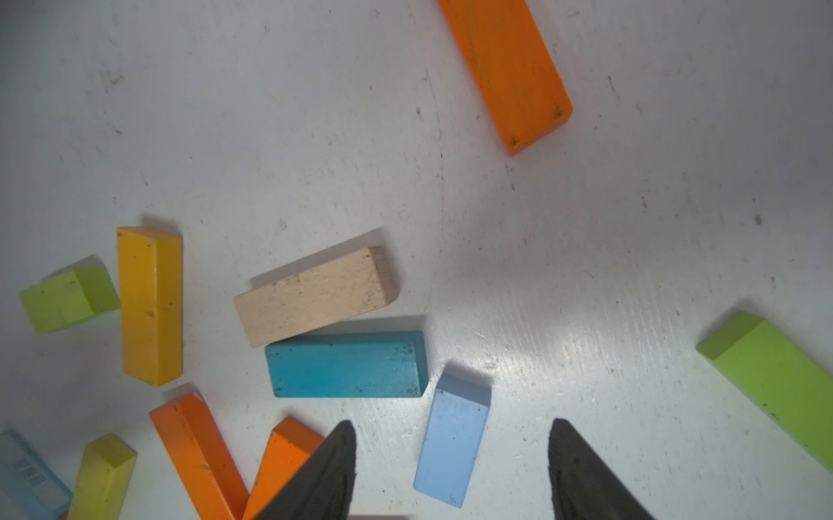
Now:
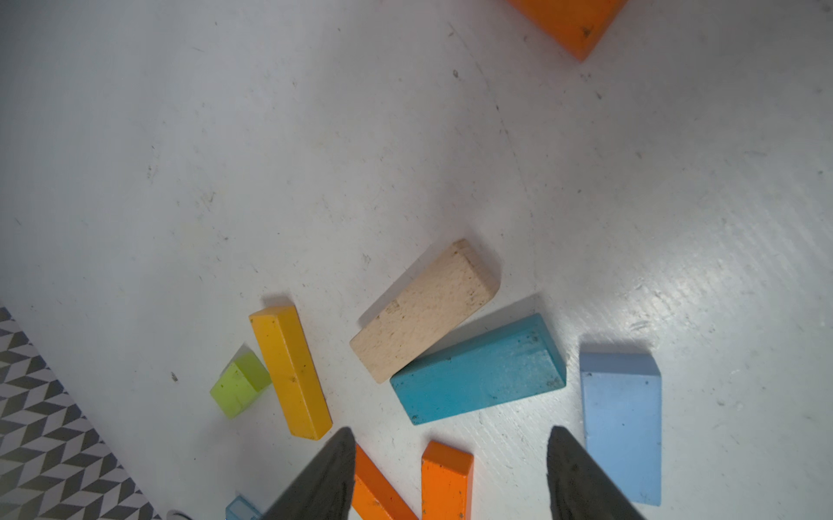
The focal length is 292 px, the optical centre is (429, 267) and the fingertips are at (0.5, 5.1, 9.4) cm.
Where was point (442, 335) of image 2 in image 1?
[332, 322]
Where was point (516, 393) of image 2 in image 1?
[380, 391]
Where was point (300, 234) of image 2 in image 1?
[217, 172]
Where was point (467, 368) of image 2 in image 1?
[345, 358]
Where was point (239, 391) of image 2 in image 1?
[67, 306]
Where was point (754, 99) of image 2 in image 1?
[597, 240]
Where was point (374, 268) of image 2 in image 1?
[287, 236]
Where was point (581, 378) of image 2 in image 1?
[434, 393]
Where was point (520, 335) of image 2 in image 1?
[399, 344]
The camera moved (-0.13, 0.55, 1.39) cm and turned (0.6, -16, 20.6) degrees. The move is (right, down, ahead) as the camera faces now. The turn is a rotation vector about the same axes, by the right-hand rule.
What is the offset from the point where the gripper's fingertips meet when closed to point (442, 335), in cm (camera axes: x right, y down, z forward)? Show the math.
Same point in image 1: (332, 322)
Lens distortion: small
Without the rotation = (332, 322) rotated by (-0.6, 16, -20.6) degrees = (440, 338)
Shift in y = 338 - 335 = 3 px, too small to triangulate
Depth by eye ≈ 14.1 cm
Right of the camera ≈ 0.6 cm
Down from the camera ≈ 3.1 cm
From the fingertips = (right, down, depth) - fingertips = (0.6, 3.1, 14.1) - (0.5, 5.1, 9.4) = (0.1, -2.0, 4.7) cm
Between the fingers? no
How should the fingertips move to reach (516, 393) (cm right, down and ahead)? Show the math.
Same point in image 1: (380, 391)
Lens distortion: small
Without the rotation = (380, 391) rotated by (-0.6, 16, -20.6) degrees = (509, 391)
Shift in x = 509 - 516 = -7 px, too small to triangulate
Depth by eye ≈ 13.3 cm
Right of the camera ≈ 3.9 cm
Down from the camera ≈ 5.4 cm
From the fingertips = (right, down, depth) - fingertips = (3.9, 5.4, 13.3) - (0.5, 5.1, 9.4) = (3.4, 0.3, 3.9) cm
Between the fingers? no
